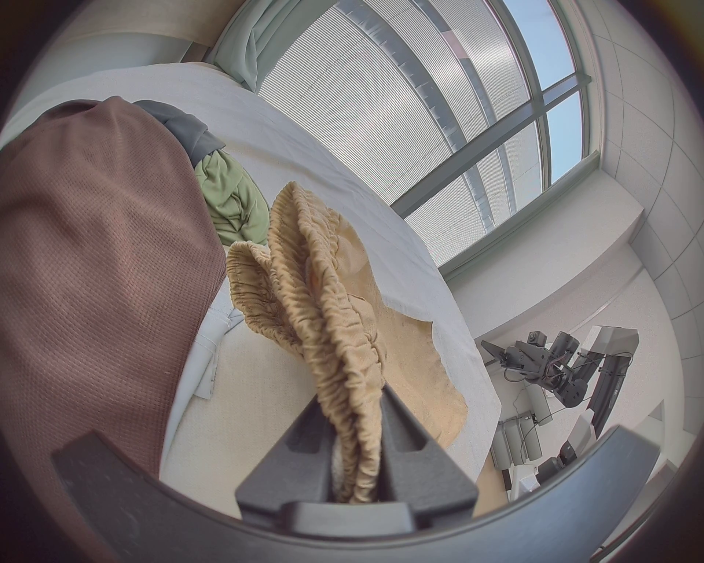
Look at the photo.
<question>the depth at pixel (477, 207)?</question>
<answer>~58.5 in.</answer>
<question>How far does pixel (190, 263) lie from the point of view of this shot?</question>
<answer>~4.7 in.</answer>
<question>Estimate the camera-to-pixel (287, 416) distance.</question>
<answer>~5.4 in.</answer>
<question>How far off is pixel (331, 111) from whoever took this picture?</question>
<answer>~32.6 in.</answer>
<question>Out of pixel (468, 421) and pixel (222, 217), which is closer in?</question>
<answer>Pixel (222, 217).</answer>
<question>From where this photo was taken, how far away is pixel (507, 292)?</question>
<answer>~63.1 in.</answer>
